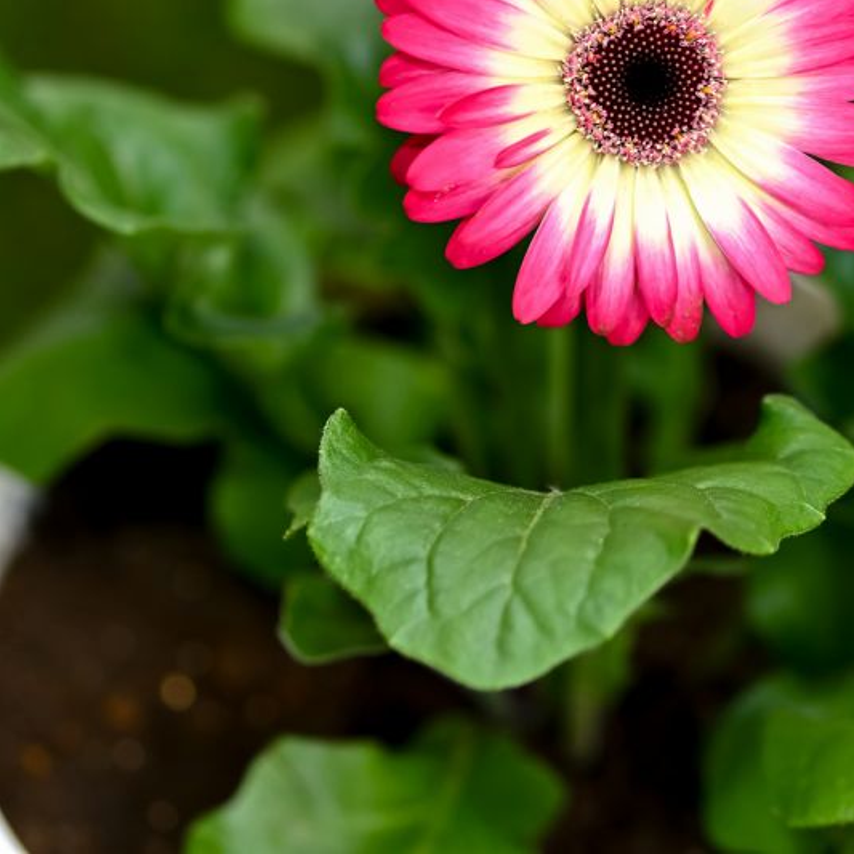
- How wide must the gripper open to fit around the flower disc floret located at x=646, y=84?
- 25 mm.
- From where this photo was taken, how far away is the gerbera flower located at x=641, y=80?
- 478 mm.
- depth of the flower disc floret located at x=646, y=84
- 478 mm.
